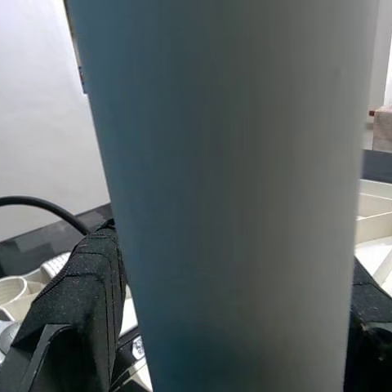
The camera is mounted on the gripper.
**Question:** For this image, determine the depth of the tube seen at (236, 204). In cm, please.
**Answer:** 5.2 cm.

**Question:** Now find how far the point at (145, 328) is from the point at (368, 283). In cm, please.
**Answer:** 4.8 cm.

**Question:** distance camera the point at (87, 312)
In cm, please.
**Answer:** 6.3 cm.

**Question:** Where along the depth axis is the point at (33, 310), counting from the camera in cm?
**Answer:** 6.4 cm.

**Question:** Distance of the point at (383, 312) from the lens in cm?
**Answer:** 6.7 cm.

**Question:** please estimate depth for the point at (224, 108)
In cm, please.
**Answer:** 5.0 cm.

